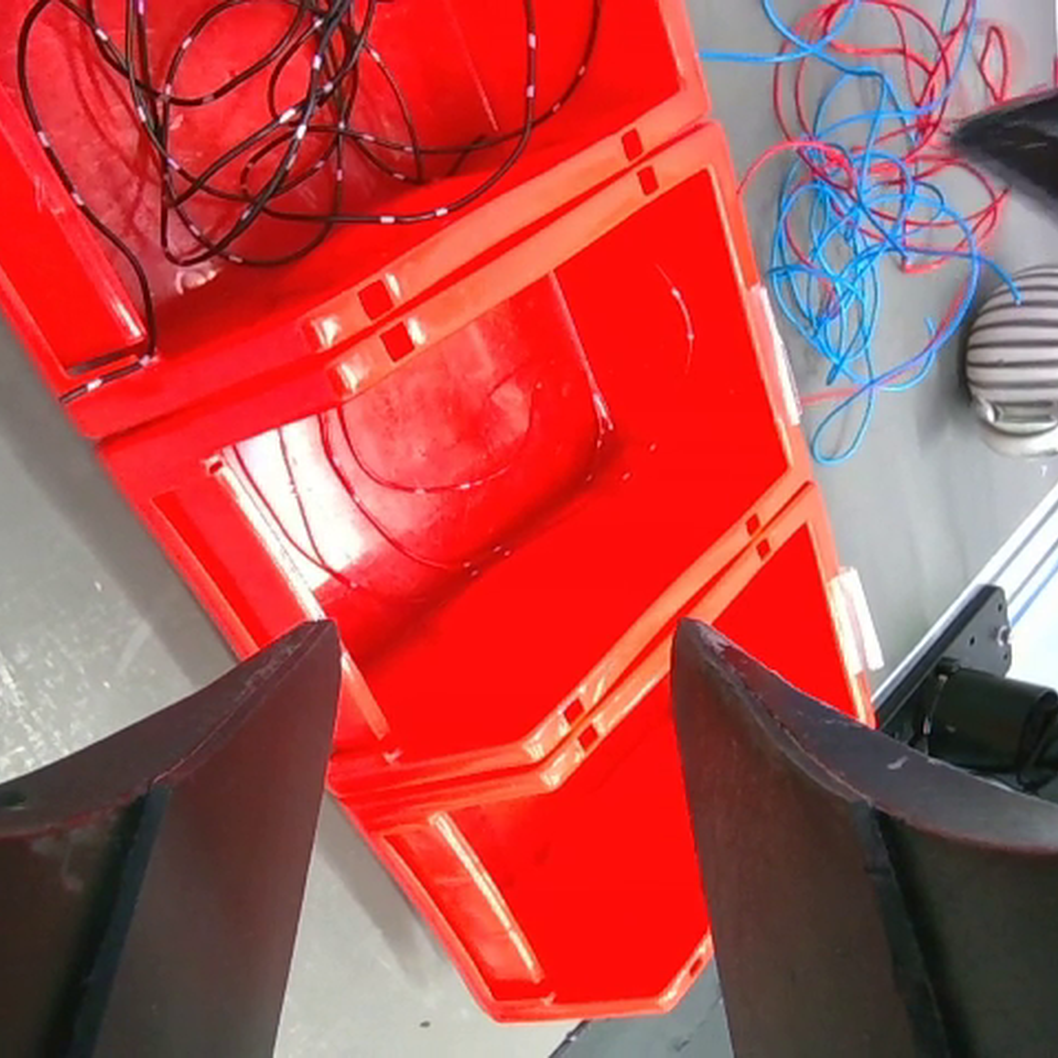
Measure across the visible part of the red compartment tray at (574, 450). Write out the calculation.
Actual size ≈ 17.7 cm
Edge pixels: (238, 647), (770, 364)
Size in the image = √((770 − 238)² + (647 − 364)²) = 603 px
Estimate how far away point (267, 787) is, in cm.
10.8
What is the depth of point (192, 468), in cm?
19.6
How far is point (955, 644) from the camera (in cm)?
53.4
